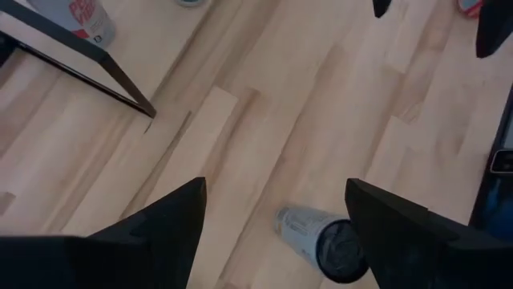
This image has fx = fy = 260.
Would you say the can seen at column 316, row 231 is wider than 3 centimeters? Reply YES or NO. YES
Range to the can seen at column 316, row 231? approx. 23.3 centimeters
